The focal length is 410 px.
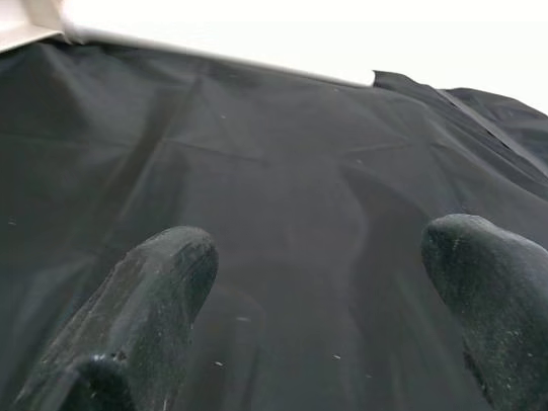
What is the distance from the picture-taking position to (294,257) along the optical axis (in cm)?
20.5

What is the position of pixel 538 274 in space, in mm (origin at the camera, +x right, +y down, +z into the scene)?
(44, 11, 67)

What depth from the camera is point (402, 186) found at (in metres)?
0.287

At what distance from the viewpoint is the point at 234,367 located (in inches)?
5.85

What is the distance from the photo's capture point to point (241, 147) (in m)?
0.309

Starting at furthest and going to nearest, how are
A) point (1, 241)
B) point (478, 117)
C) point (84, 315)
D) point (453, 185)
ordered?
point (478, 117), point (453, 185), point (1, 241), point (84, 315)

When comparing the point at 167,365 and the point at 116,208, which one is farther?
the point at 116,208

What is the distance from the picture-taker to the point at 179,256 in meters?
0.083

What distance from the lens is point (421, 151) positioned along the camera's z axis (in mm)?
338

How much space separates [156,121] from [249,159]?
9.3 centimetres

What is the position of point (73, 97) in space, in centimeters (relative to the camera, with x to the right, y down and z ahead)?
(-17.4, -9.4, 35.6)

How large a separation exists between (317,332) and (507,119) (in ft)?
1.434

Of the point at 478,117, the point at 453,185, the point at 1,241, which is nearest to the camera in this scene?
the point at 1,241

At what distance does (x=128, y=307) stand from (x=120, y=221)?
0.520 ft

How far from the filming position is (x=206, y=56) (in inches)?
19.65

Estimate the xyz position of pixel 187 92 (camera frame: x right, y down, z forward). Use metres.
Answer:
(-0.084, -0.111, 0.399)

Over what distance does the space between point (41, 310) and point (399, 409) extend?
13.5 centimetres

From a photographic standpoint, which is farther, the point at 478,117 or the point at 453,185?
the point at 478,117

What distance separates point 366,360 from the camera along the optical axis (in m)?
0.159

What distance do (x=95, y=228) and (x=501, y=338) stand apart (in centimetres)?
18.5

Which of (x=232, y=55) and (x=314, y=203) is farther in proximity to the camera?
(x=232, y=55)

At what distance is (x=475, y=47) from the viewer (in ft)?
1.840

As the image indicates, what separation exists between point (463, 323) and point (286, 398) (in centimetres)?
7.7
